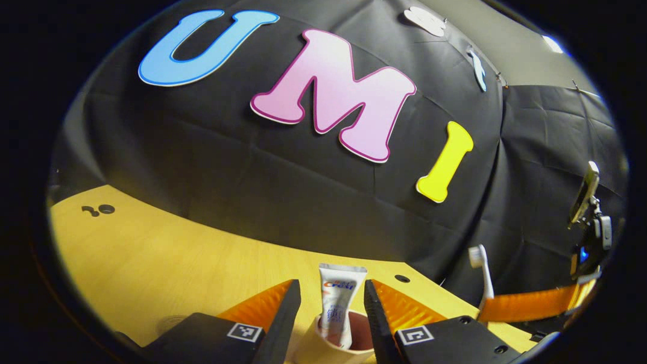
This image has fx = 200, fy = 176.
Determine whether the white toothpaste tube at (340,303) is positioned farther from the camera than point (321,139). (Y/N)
N.
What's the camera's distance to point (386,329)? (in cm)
6.7
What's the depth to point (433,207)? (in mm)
585
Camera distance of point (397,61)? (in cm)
43.4
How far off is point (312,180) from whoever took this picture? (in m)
0.473
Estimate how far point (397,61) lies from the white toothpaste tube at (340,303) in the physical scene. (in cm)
64.2
